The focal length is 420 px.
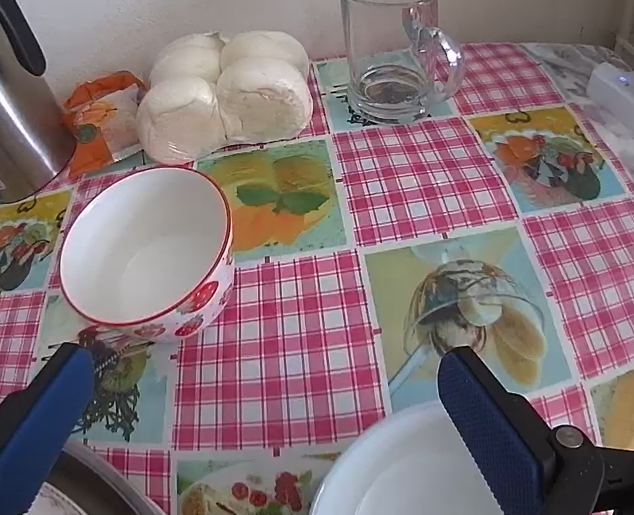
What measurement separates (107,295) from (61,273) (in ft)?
0.131

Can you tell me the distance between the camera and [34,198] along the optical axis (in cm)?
35.4

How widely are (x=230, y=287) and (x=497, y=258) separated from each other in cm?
17.7

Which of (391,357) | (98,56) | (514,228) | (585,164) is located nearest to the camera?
(391,357)

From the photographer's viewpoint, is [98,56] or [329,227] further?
[98,56]

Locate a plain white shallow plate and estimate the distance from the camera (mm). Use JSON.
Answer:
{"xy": [410, 511], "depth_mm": 168}

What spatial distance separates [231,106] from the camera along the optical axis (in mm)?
308

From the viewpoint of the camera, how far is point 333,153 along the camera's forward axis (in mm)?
335

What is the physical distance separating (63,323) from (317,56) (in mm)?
395

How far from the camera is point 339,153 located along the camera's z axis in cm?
33.4

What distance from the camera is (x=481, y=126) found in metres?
0.338

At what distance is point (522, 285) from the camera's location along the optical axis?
249 mm

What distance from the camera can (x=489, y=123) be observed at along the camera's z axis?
33.8 centimetres

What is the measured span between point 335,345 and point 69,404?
0.174 meters

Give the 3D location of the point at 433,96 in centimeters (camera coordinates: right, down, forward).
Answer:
(10.2, -13.3, 32.2)

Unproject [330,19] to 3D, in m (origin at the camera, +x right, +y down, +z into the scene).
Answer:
(0.023, -0.271, 0.419)

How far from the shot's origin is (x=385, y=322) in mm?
248

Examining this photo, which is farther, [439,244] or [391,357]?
[439,244]
